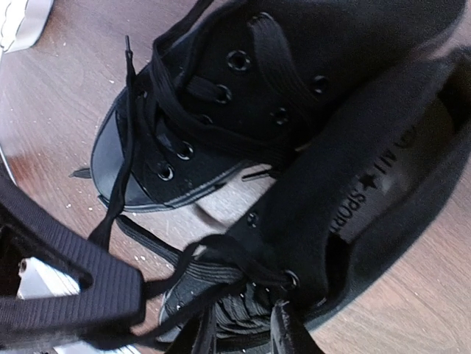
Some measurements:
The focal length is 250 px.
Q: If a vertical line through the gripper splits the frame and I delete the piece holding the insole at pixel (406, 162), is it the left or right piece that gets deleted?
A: Right
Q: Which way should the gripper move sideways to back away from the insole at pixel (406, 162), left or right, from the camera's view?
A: Left
